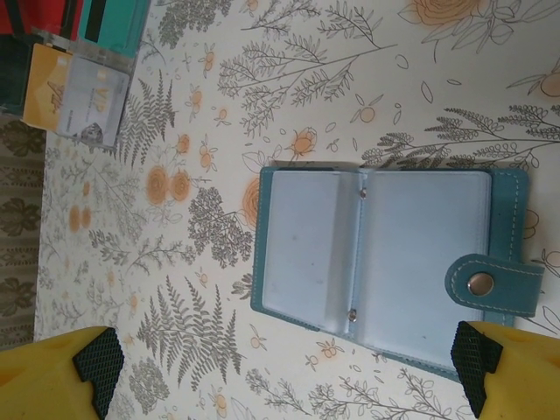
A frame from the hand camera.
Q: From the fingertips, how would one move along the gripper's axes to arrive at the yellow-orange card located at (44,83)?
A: Move 25.6 cm to the left, 4.1 cm up and 32.0 cm forward.
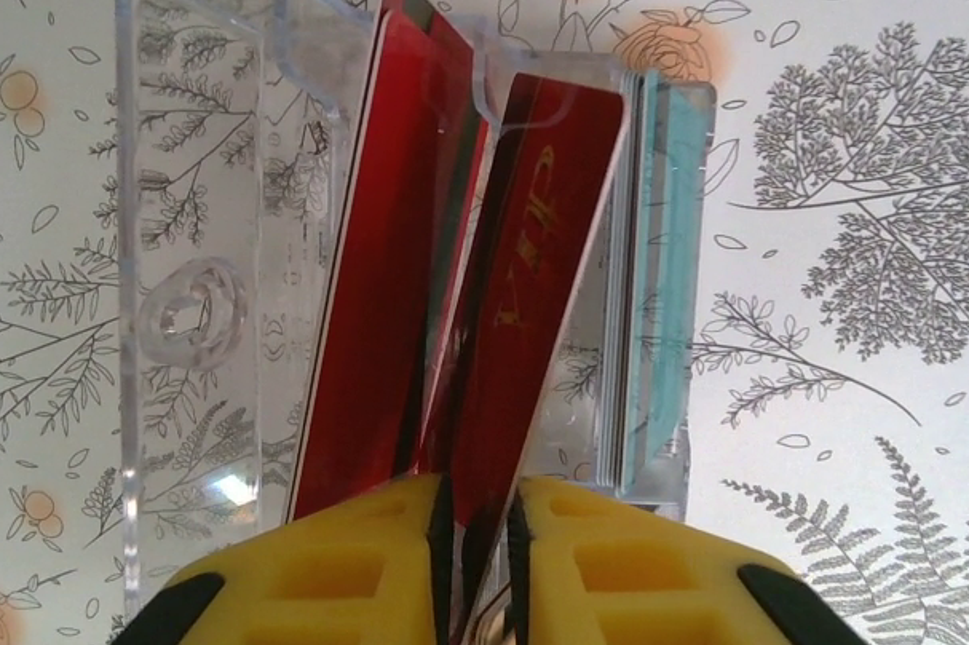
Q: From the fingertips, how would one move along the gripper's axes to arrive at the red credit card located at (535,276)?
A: Move 0.6 cm to the right, 4.0 cm up and 0.4 cm back.
